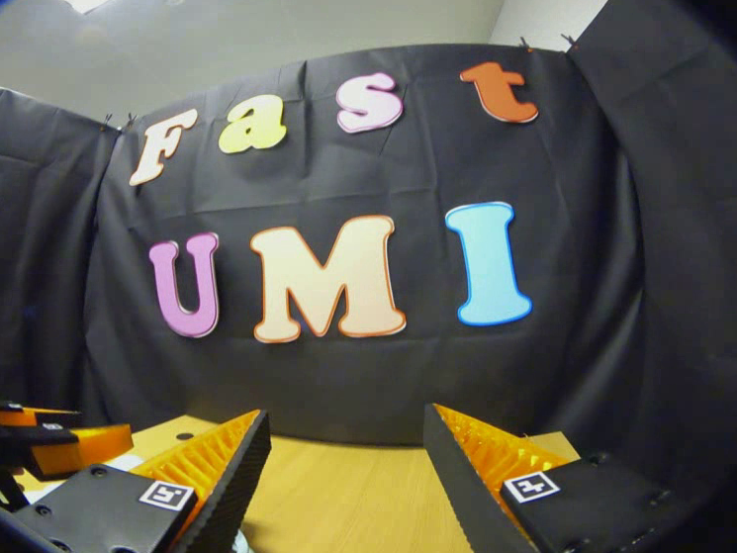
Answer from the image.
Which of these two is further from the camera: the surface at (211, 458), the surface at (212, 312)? The surface at (212, 312).
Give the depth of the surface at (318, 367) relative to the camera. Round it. 72 cm.
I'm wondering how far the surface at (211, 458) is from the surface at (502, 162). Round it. 84 cm.
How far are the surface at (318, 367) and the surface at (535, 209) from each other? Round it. 68 cm.
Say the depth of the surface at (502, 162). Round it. 71 cm.
